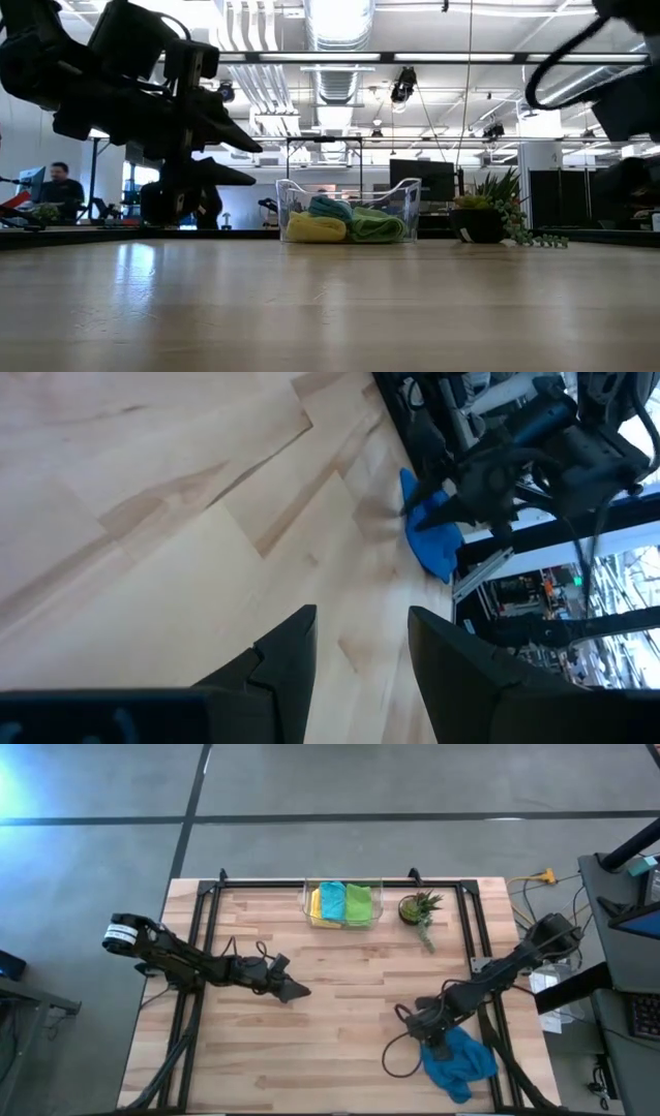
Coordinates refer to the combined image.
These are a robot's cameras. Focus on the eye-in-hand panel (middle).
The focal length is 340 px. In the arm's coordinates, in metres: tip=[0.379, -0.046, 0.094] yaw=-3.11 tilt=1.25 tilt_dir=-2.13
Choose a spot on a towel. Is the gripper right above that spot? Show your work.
Towel: pixel (427, 538)
Going straight down, the gripper lands at: (191, 658)
Error right in the image ~ 0.296 m
Error up in the image ~ 0.230 m
Image right, in the arm's axes = (cos(yaw), sin(yaw)) = (cos(-3.11), sin(-3.11)) = (-1.000, -0.032)
Image up, in the arm's axes = (-sin(yaw), cos(yaw)) = (0.032, -1.000)
Move = error right * image right + error up * image up = 0.296 * (-1.000, -0.032) + 0.230 * (0.032, -1.000) = (-0.289, -0.239) m
Target = tip + move = (0.379, -0.046) + (-0.289, -0.239) = (0.090, -0.285) m
Distance to move = sqrt((-0.289)**2 + (-0.239)**2) = 0.375 m
Lined up (within 0.02 m)? 0.375 >= 0.02, so no
